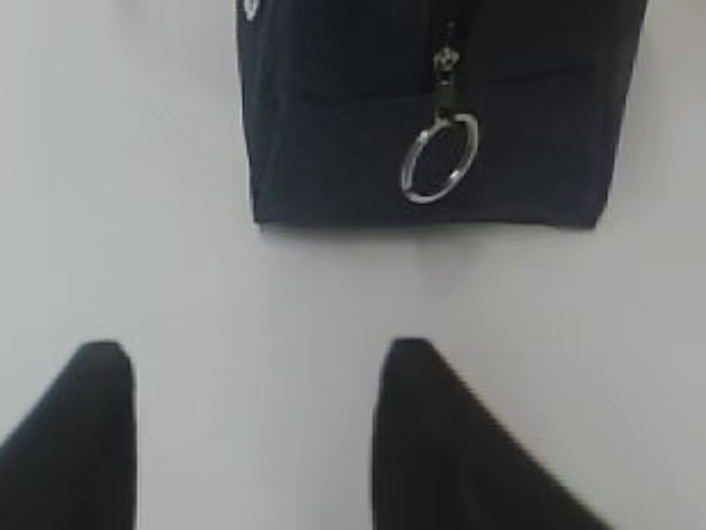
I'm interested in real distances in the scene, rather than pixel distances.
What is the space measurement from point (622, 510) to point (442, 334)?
7.6cm

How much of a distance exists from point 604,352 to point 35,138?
0.227 m

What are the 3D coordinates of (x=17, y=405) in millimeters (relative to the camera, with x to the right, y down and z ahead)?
(-114, 48, 383)

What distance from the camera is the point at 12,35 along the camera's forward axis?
463mm

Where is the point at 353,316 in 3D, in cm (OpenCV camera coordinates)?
(0.0, 1.8, 39.7)

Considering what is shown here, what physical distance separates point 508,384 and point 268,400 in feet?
0.259

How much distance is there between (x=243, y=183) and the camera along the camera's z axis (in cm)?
42.5

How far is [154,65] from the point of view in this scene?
0.454 meters

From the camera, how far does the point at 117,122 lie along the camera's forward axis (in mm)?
440

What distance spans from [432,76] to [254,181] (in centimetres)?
9.8

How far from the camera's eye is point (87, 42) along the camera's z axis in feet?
1.511

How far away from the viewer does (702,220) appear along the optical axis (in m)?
0.414

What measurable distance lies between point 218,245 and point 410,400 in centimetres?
31.2

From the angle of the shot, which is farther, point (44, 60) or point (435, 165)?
point (44, 60)

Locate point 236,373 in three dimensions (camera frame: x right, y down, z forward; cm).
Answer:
(-4.0, 3.7, 38.8)

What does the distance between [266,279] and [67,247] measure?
2.99 inches

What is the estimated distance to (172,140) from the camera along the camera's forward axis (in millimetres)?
435

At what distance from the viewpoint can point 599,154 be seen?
1.227 feet

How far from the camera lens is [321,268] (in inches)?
16.02
